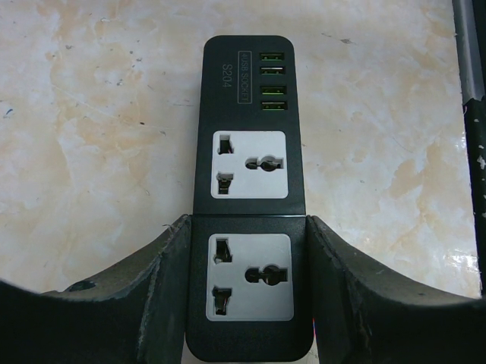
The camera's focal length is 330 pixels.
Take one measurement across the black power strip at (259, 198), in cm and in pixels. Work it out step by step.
Actual size ~ 4.6 cm
Opposite edges: (194, 198), (304, 198)
Size in the image = 304 - 194 = 110 px
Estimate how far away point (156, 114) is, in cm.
19.0
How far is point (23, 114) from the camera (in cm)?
18.0
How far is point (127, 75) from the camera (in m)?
0.20
